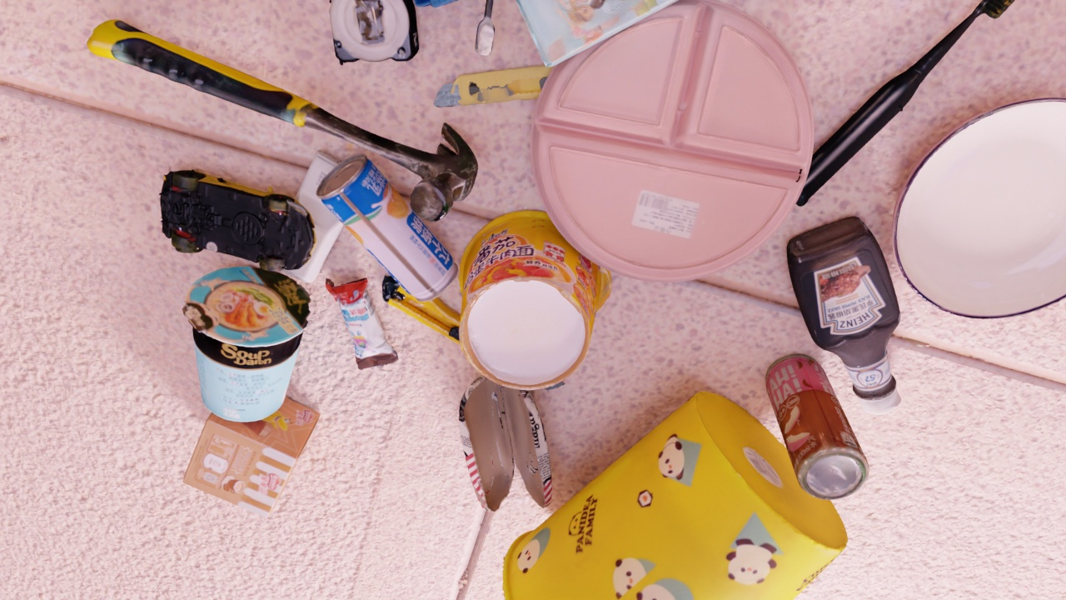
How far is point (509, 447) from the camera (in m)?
0.729
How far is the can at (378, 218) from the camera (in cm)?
66.3
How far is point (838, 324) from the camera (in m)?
0.672
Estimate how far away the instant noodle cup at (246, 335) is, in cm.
72.2
